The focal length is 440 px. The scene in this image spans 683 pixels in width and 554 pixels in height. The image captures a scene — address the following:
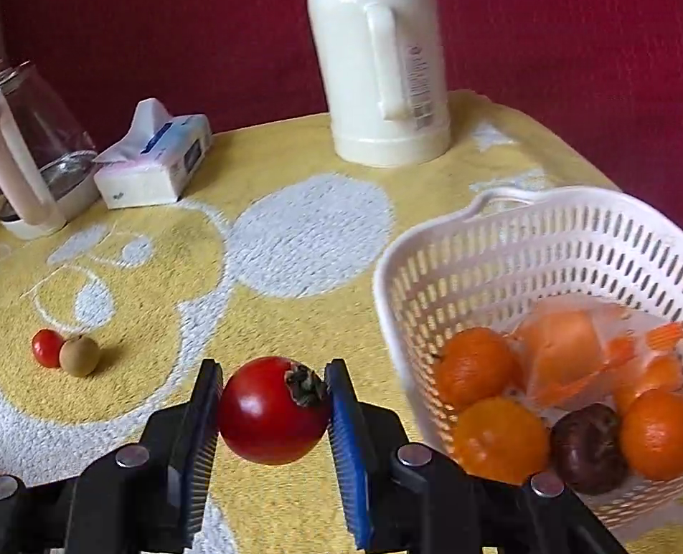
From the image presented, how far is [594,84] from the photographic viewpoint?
79.6cm

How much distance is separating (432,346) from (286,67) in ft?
2.591

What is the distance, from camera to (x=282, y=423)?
10.2 cm

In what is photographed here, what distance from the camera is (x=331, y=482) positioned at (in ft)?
0.621

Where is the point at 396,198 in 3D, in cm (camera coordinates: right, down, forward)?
(4.6, -6.4, 35.5)

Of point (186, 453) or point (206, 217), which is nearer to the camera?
point (186, 453)

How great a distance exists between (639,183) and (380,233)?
90.6 cm

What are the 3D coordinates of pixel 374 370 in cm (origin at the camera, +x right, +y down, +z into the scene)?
(1.9, 5.0, 23.7)

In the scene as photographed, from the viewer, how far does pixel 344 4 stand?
12.74 inches

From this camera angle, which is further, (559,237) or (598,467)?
(559,237)

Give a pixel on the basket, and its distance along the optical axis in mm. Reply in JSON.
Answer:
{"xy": [546, 252], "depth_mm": 229}

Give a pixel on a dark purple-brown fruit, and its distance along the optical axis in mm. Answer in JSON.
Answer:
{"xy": [589, 450], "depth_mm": 157}

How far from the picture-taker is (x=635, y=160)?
851mm

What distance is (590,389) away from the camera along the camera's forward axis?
0.157m

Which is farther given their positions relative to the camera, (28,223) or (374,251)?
(28,223)

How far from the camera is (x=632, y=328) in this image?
0.518 ft

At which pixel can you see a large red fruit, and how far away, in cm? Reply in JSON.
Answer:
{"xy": [275, 410], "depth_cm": 10.1}

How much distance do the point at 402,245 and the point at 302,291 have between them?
110 millimetres

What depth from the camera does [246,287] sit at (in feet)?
0.998

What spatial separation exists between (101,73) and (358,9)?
0.813 m
